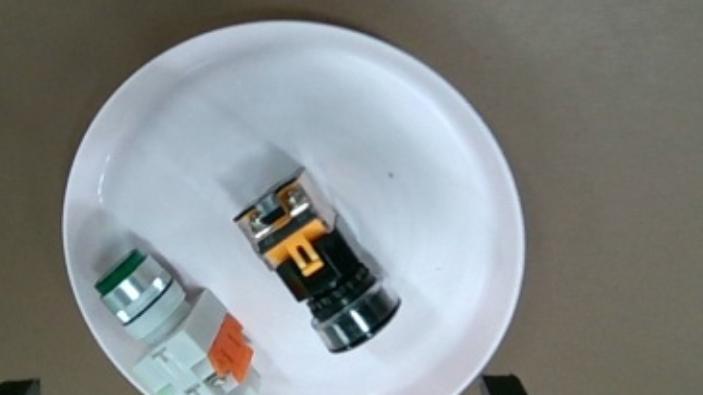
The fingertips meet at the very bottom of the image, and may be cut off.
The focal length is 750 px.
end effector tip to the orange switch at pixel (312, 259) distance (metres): 0.11
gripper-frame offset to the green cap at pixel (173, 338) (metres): 0.04 left; 0.04 down; 0.12 forward
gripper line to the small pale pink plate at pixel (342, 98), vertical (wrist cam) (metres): 0.05 up
